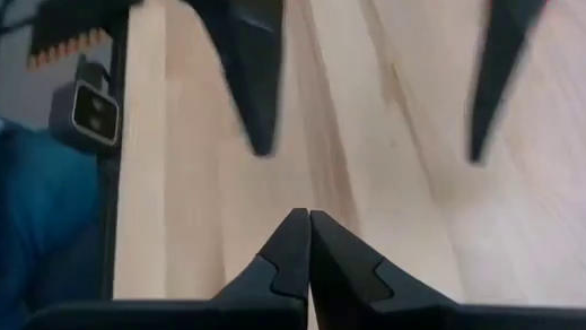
1. Could you figure out which of the spot at pixel (181, 86) and the spot at pixel (353, 93) is farther away?
the spot at pixel (181, 86)
2. How far back from the lens is the spot at pixel (228, 191)?
26.2 cm
3. What is the depth value of the spot at pixel (434, 116)?
23.8 cm
4. Is the spot at pixel (127, 140) at less than 64 cm from the camera?
yes
5. Tell me if the spot at pixel (480, 135) is beyond 14 cm from the camera.
no
